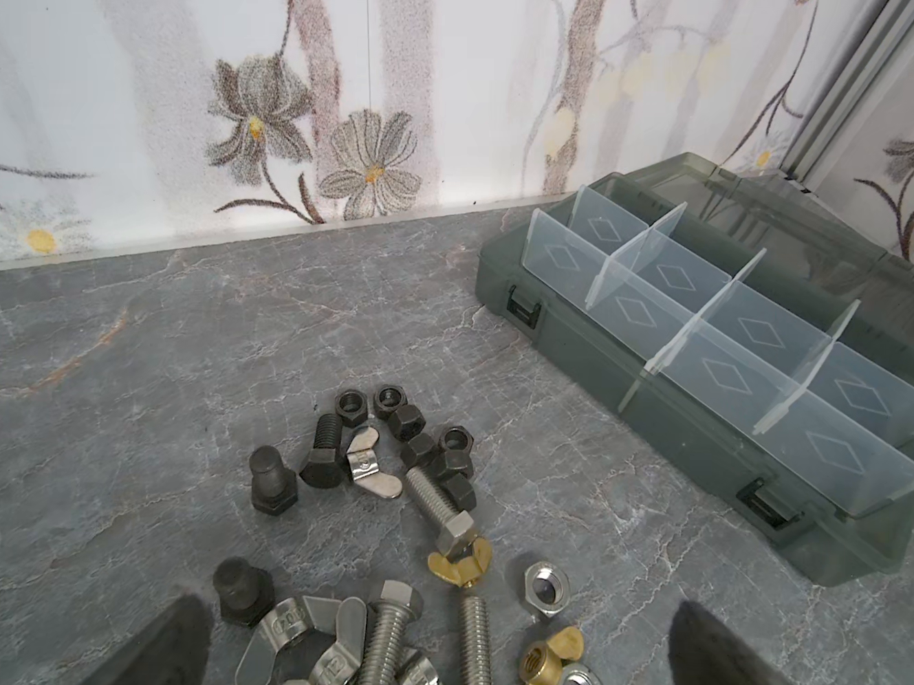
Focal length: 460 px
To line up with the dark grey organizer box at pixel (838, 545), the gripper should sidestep right.
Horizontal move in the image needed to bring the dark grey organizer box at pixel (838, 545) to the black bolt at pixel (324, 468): left.
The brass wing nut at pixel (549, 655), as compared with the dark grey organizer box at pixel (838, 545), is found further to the left in the image.
